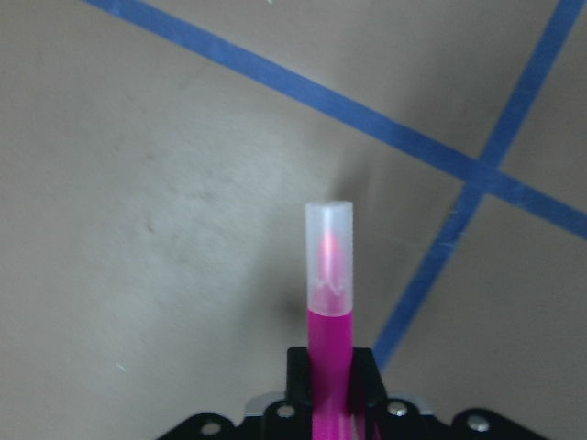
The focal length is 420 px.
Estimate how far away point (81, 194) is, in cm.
18.9
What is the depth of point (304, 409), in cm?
11.6
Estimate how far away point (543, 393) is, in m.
0.196
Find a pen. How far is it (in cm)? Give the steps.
Position in the image: (328, 220)
Edge pixels: (308, 321), (351, 320)
Apparent size = sqrt((351 - 308)^2 + (321 - 320)^2) = 43 px
Physical size ≈ 1.4 cm
Depth = focal length * physical size / apparent size = 420 * 1.4 / 43 = 13.7 cm
